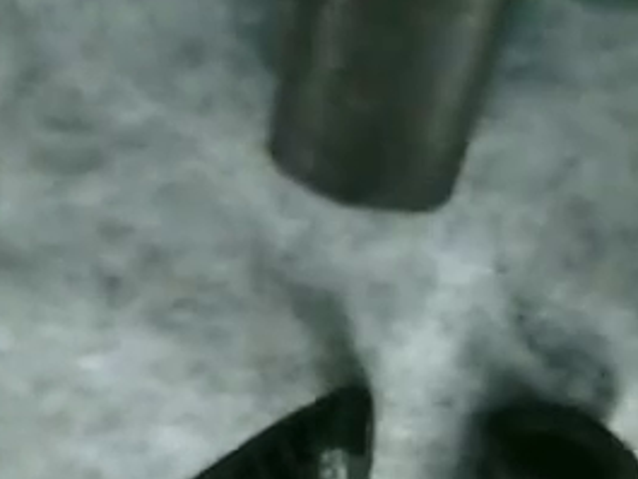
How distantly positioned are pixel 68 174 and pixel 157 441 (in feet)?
0.12

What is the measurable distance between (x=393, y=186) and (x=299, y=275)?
2.7 cm

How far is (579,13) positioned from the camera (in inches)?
4.46

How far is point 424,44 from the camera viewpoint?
101 millimetres

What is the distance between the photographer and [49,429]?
146mm

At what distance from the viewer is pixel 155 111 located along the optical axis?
0.12 meters

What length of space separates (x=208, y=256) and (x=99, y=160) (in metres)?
0.02

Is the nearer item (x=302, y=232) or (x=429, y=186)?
(x=429, y=186)

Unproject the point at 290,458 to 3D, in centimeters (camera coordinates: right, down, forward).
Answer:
(-0.3, 2.3, 11.4)

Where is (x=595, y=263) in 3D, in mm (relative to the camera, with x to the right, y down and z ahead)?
(33, 3, 126)

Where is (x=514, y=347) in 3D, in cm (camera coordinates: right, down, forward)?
(2.4, 1.3, 13.2)

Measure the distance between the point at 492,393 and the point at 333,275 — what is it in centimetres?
2.6

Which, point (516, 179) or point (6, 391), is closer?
point (516, 179)

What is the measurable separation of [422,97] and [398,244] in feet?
0.10

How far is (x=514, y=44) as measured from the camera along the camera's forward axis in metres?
0.12

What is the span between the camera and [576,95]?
0.384 feet

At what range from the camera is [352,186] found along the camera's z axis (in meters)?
0.11

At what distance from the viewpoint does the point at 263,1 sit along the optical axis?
0.12 meters

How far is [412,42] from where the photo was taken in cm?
10.1
